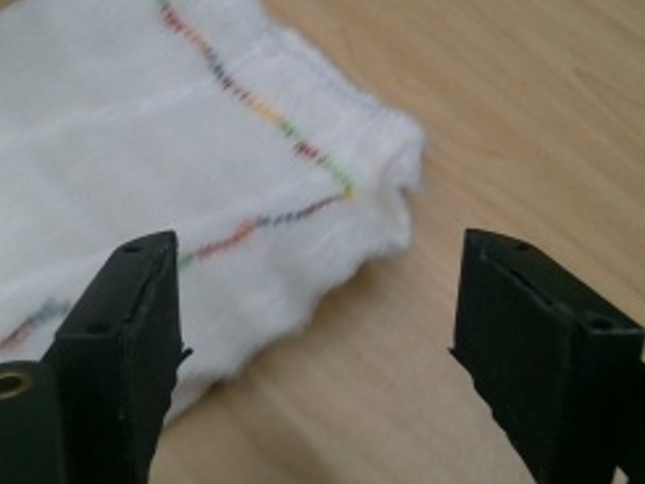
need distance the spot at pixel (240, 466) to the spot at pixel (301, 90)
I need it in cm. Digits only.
12.1
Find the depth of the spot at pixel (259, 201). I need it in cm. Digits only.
16.8
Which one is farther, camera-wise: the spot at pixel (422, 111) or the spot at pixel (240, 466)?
spot at pixel (422, 111)
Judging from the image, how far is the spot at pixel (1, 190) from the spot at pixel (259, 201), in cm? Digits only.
7.5
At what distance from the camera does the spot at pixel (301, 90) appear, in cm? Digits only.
19.5
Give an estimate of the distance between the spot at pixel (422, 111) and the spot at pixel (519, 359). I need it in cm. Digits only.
13.9
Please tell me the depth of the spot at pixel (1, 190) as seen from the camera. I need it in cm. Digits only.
15.8
